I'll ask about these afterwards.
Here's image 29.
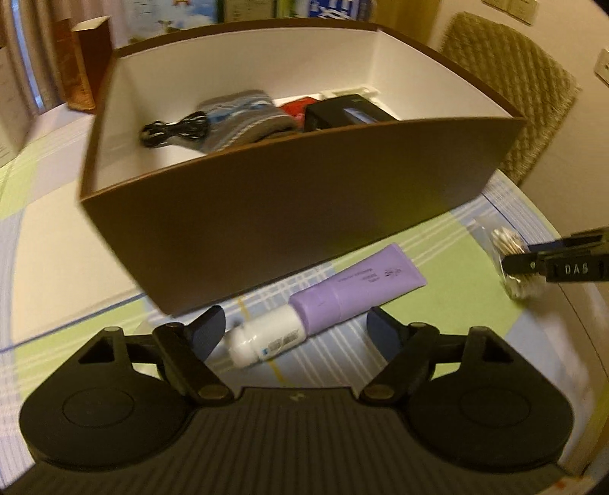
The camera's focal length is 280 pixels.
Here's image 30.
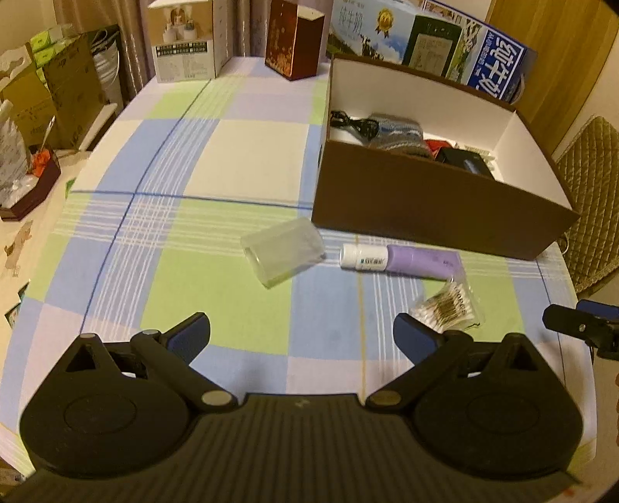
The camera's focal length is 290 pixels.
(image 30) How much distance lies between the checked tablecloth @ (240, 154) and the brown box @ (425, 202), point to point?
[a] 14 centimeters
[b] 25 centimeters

[b] 25 centimeters

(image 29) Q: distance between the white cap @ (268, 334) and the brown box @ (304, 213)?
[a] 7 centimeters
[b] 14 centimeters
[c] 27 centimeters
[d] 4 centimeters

[a] 7 centimeters

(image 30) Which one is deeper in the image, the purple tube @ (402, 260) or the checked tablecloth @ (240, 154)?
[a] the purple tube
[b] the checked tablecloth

[b] the checked tablecloth

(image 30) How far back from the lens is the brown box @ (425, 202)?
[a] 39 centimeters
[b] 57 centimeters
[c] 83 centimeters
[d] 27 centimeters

[d] 27 centimeters

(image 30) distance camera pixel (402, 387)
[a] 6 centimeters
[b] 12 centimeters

[a] 6 centimeters

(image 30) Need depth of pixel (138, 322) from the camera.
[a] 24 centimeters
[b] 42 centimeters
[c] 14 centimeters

[a] 24 centimeters

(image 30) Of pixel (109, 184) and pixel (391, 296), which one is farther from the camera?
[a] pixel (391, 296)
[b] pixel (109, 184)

[b] pixel (109, 184)

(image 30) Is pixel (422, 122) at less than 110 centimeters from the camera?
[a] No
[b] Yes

[b] Yes

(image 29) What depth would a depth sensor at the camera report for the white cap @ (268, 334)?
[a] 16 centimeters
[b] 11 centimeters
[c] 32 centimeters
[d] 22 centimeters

[a] 16 centimeters

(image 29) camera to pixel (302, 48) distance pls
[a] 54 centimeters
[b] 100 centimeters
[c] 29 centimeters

[c] 29 centimeters

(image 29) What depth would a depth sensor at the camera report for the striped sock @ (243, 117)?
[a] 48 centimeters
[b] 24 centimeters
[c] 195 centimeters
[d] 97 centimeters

[b] 24 centimeters

